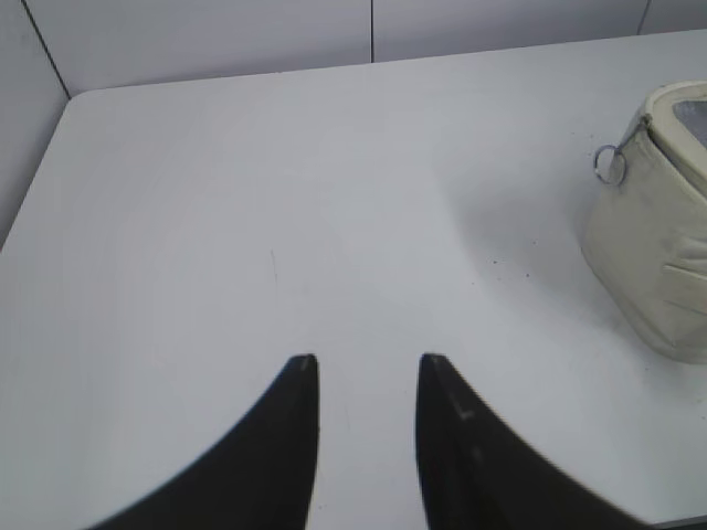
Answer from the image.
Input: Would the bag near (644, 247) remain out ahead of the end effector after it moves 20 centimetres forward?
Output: Yes.
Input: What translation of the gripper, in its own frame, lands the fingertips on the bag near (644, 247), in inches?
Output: 7.9 inches to the right / 2.6 inches down / 10.2 inches forward.
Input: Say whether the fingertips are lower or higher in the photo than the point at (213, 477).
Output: Higher.
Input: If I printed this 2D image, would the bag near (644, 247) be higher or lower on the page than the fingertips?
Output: Higher.
